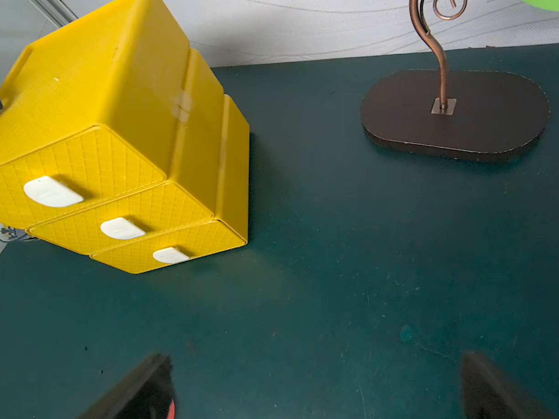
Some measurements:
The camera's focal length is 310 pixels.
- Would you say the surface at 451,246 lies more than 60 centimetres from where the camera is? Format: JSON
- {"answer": false}
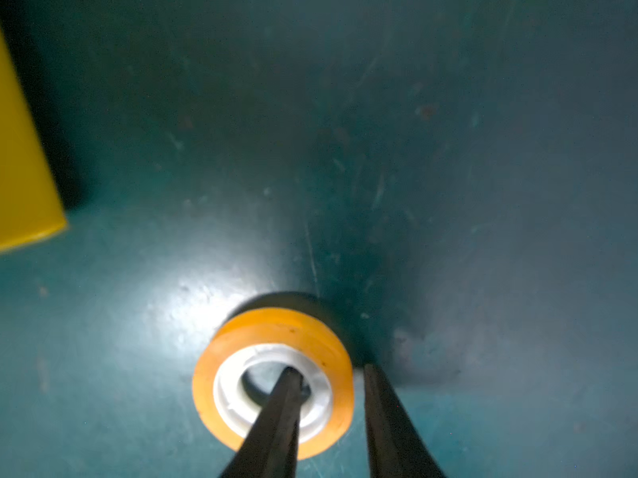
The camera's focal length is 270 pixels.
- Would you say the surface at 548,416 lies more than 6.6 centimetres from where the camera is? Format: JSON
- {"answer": true}
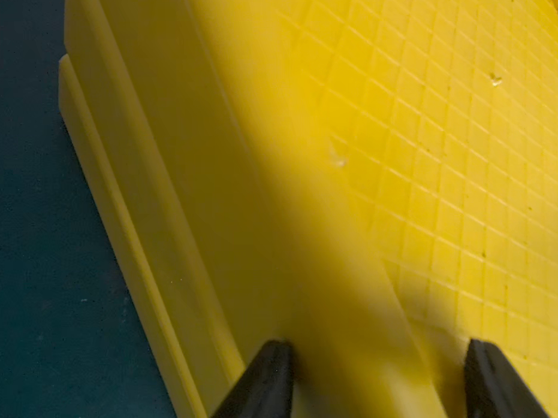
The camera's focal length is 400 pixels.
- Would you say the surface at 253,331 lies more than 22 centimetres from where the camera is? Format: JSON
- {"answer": false}
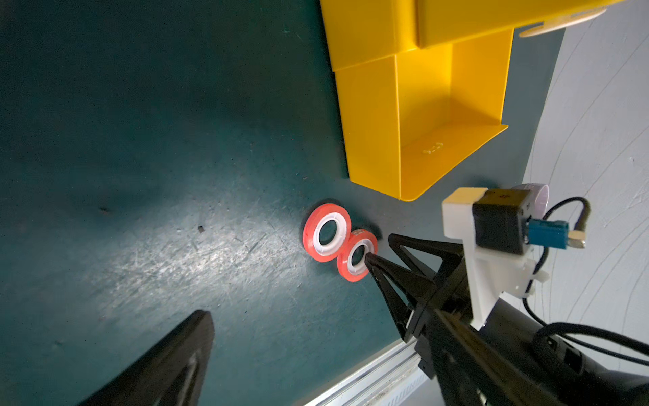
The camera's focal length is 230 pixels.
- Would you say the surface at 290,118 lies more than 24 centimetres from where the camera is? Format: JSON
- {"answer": false}
